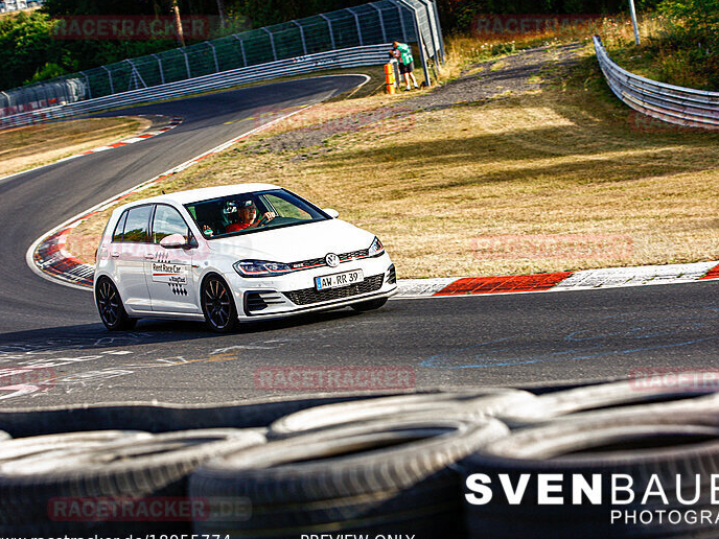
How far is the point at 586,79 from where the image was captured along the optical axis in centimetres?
6515

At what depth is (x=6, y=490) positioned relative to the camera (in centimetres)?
716

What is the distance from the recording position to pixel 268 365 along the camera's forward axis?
17.5 m

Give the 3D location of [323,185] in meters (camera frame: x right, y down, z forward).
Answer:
(-0.93, -2.17, 50.00)

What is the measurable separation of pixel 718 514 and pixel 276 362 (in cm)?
1220

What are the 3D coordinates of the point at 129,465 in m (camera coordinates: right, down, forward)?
(-0.84, 0.71, 7.04)

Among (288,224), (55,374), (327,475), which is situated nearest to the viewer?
(327,475)

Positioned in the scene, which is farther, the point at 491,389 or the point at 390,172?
the point at 390,172

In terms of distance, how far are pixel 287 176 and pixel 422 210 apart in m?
13.6

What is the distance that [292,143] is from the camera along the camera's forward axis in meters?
62.4

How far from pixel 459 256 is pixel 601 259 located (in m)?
4.75

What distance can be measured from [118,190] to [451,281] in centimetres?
3307

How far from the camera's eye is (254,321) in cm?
2137

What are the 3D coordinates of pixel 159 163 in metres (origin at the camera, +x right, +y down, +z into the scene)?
(-6.59, -3.50, 63.75)

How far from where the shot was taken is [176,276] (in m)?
23.1

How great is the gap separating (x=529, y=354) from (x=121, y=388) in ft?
12.4

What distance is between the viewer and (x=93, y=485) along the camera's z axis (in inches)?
273

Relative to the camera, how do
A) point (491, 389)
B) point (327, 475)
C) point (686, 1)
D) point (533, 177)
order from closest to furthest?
point (327, 475) < point (491, 389) < point (533, 177) < point (686, 1)

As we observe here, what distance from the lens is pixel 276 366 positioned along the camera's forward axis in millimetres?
17373

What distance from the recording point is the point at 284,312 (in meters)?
21.1

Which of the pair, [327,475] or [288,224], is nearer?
[327,475]

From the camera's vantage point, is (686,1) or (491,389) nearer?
(491,389)

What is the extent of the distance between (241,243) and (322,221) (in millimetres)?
1651
